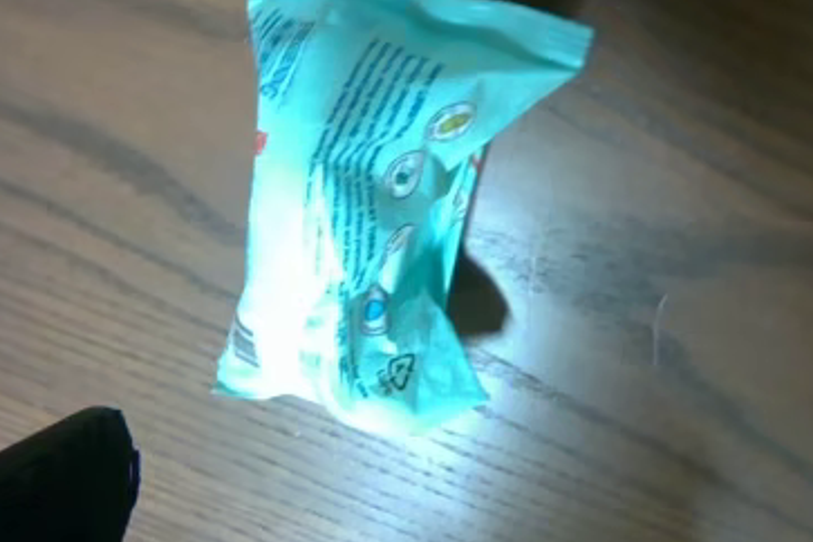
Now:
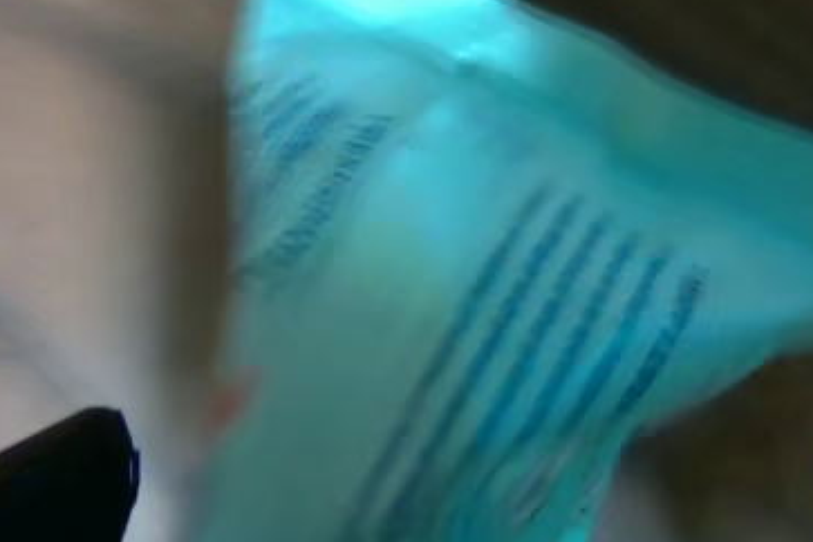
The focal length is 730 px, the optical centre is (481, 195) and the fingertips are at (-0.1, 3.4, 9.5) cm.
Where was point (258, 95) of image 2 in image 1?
[258, 20]
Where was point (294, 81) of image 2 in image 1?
[272, 11]
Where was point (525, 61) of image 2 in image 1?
out of view
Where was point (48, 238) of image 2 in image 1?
[171, 119]
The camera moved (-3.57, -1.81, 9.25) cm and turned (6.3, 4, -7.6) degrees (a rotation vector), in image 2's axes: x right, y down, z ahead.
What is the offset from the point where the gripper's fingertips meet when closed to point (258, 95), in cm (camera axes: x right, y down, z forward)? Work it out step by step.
Match in image 1: (258, 20)
Lens distortion: small, but the parallax is too slight for a reliable depth
Estimated depth ≈ 9.7 cm
Right of the camera = (x − centre x) × depth ÷ focal length = (258 − 481) × 9.7 ÷ 730 = -3.0 cm
Down from the camera = (y − centre y) × depth ÷ focal length = (95 − 195) × 9.7 ÷ 730 = -1.3 cm
Offset = (right, down, depth) − fingertips = (-3.0, -1.3, 9.7) − (-0.1, 3.4, 9.5) = (-2.9, -4.7, 0.2) cm
Between the fingers? no
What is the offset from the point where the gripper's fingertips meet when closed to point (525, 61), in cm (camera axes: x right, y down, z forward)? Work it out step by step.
Match in image 1: out of view, so can't triangulate
Estimated depth ≈ 9.4 cm
Right of the camera = (x − centre x) × depth ÷ focal length = (525 − 481) × 9.4 ÷ 730 = 0.6 cm
Down from the camera = (y − centre y) × depth ÷ focal length = (61 − 195) × 9.4 ÷ 730 = -1.7 cm
Offset = (right, down, depth) − fingertips = (0.6, -1.7, 9.4) − (-0.1, 3.4, 9.5) = (0.7, -5.1, -0.1) cm
Between the fingers? no
